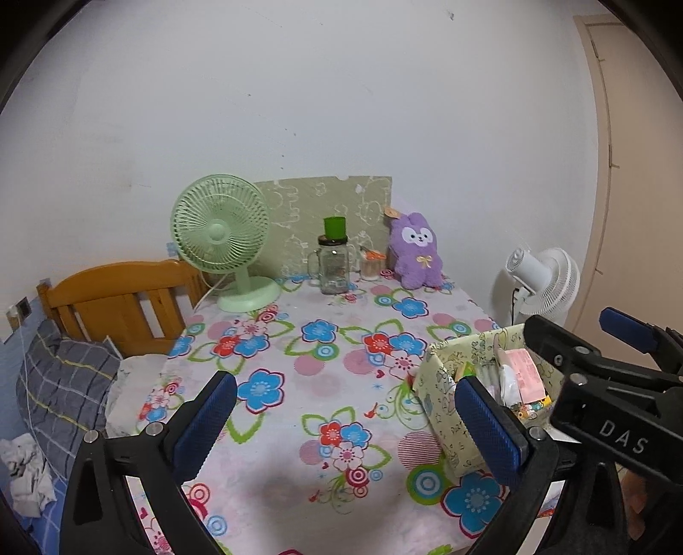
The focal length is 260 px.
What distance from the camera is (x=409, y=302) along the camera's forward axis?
0.61 m

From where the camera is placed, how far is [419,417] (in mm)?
330

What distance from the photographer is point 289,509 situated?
0.709 feet

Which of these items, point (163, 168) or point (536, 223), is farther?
point (536, 223)

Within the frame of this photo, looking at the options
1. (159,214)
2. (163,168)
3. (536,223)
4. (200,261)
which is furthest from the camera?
(536,223)

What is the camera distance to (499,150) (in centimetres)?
65.6

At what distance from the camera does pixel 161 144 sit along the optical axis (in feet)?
1.68

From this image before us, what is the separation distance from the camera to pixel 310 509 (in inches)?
8.56

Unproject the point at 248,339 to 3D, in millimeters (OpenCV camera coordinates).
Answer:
(-193, 83, 499)

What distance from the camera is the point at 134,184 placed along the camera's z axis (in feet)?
1.77

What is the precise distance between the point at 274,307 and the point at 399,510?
1.637 ft

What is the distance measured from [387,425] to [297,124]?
69.4 cm

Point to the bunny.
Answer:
(416, 252)

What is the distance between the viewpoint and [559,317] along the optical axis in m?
0.64

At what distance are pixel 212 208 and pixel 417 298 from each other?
49.8cm

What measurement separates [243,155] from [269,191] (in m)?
0.13

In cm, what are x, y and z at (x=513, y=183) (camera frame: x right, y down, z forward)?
(58.9, -40.1, 71.5)

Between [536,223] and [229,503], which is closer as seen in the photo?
[229,503]
